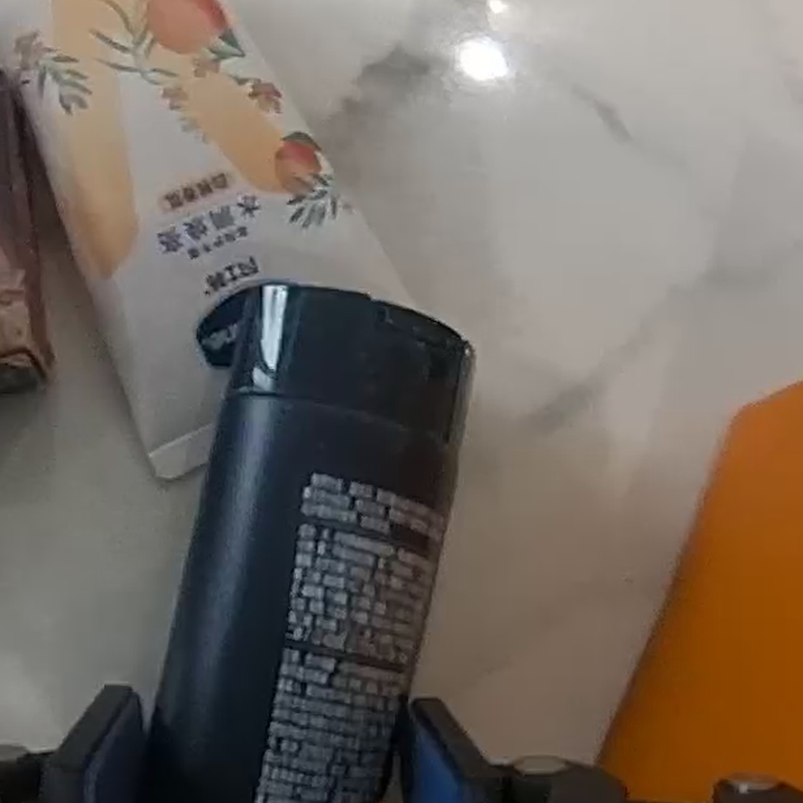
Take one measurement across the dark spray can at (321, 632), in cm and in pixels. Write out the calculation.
True size ≈ 3.3 cm
Opposite edges: (178, 602), (416, 653)
Size in pixels = √((416 − 178)² + (653 − 602)²) = 243 px
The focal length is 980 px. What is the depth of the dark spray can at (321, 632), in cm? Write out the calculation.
Distance from the camera = focal length × true size / size in pixels = 980 × 3.3 / 243 = 13.3 cm
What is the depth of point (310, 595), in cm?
12.6
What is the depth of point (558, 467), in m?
0.183
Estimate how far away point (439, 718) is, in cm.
12.5
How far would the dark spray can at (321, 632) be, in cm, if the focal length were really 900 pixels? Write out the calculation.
Distance from the camera = focal length × true size / size in pixels = 900 × 3.3 / 243 = 12.2 cm
